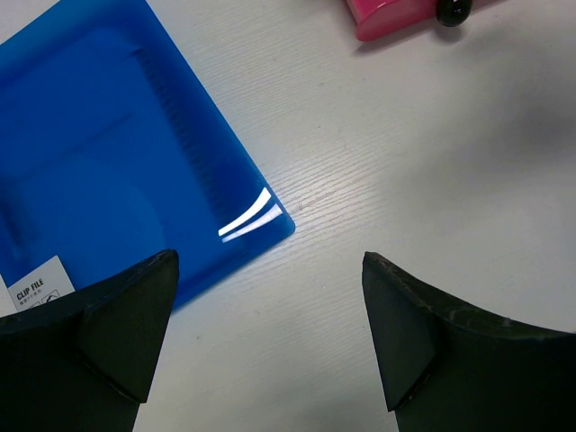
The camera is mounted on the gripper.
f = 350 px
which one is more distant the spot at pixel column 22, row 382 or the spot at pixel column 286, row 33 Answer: Farther: the spot at pixel column 286, row 33
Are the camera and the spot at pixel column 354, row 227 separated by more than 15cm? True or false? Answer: True.
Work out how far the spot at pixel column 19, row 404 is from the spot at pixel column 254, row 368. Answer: Roughly 24.4cm.
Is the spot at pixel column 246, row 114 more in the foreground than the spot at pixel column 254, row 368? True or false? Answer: False.
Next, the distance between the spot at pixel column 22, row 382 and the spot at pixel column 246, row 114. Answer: They're about 30.4cm apart.
